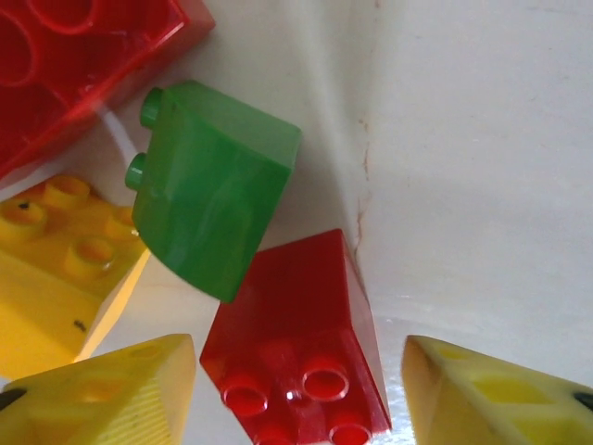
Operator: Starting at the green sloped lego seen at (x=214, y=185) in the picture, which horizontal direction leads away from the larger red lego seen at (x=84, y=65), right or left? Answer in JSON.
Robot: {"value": "right"}
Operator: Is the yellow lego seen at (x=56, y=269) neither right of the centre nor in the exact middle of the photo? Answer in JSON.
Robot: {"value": "yes"}
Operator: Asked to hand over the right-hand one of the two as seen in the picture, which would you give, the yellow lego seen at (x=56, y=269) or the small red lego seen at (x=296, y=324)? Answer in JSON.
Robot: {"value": "the small red lego"}
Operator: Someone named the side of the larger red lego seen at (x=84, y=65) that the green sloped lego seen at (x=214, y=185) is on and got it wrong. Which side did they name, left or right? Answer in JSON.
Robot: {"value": "left"}
